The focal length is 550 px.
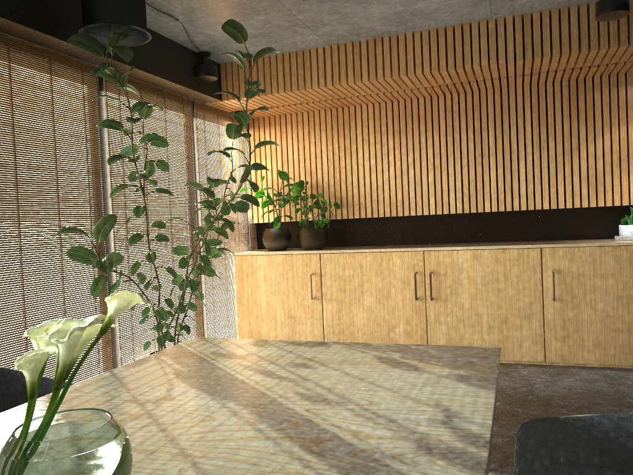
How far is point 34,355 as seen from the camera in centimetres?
121

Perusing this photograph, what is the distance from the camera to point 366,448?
165 cm

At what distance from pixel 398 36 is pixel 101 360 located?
13.9ft

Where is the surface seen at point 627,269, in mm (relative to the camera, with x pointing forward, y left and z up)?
(5455, -3097, -323)

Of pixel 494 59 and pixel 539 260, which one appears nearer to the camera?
pixel 494 59

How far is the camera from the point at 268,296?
6.83m

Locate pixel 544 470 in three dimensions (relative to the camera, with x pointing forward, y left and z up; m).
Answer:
(2.02, -0.84, -0.86)

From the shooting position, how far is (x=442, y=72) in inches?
218

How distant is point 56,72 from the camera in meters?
4.38

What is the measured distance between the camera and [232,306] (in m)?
6.91

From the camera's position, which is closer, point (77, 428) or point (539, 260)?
point (77, 428)

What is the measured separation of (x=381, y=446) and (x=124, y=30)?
349 cm

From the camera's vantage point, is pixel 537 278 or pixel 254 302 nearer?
pixel 537 278

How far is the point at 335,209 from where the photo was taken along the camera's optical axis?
23.4 feet

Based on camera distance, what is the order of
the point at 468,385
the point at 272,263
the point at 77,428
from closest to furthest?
1. the point at 77,428
2. the point at 468,385
3. the point at 272,263

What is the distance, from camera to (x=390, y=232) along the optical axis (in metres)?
7.08

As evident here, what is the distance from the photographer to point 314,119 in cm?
716

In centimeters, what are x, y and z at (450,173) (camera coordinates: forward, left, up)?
(660, -161, 77)

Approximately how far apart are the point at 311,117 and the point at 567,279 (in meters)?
3.65

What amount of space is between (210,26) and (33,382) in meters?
4.55

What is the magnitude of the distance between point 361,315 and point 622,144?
3419 mm

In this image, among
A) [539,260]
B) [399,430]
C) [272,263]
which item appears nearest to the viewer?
[399,430]

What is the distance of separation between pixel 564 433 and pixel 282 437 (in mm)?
1045
